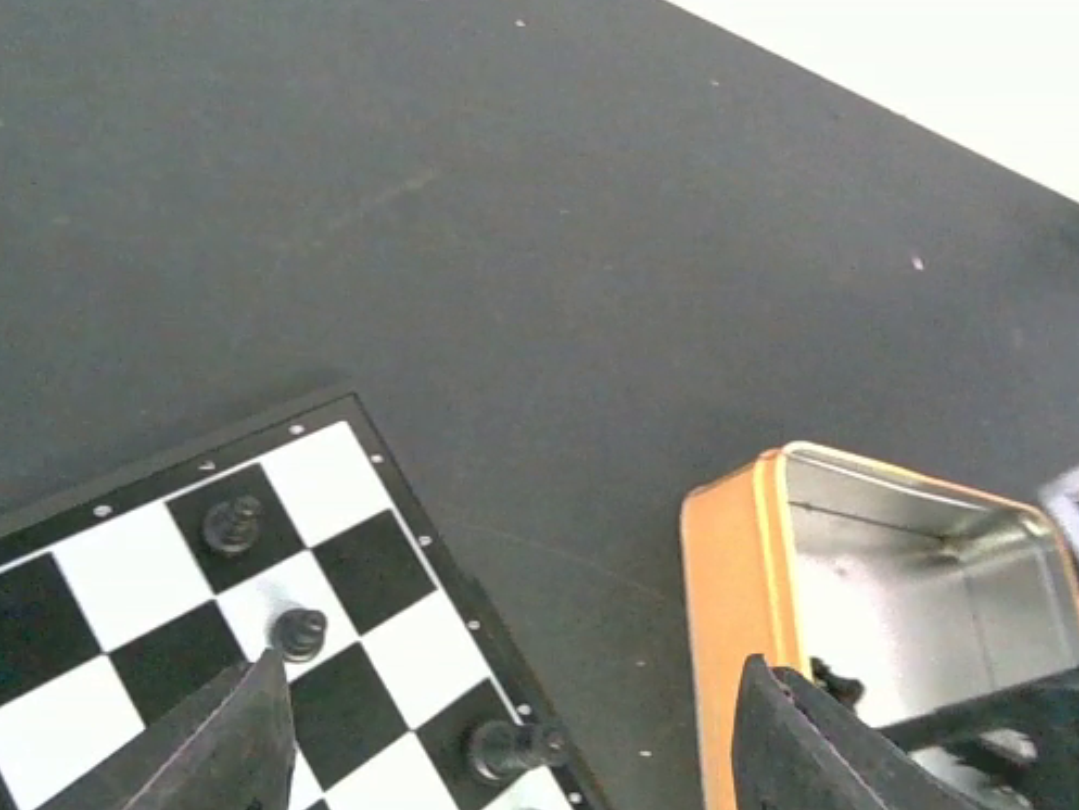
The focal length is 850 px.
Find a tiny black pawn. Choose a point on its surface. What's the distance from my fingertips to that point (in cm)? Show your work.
Where the fingertips would meet: at (516, 709), depth ≈ 9.6 cm
Tiny black pawn: at (235, 520), depth ≈ 23.7 cm
Forward = object depth - fingertip depth = 23.7 - 9.6 = 14.1 cm
Right of the fingertips ≈ -7.7 cm
Down from the fingertips ≈ -0.4 cm
Straight-line distance = sqrt(forward^2 + right^2 + down^2) = sqrt(14.1^2 + (-7.7)^2 + (-0.4)^2) = 16.1 cm
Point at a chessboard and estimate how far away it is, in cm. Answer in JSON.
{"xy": [22, 648], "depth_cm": 21.4}
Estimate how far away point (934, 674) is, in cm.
39.5
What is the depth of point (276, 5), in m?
0.368
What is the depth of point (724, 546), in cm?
32.6
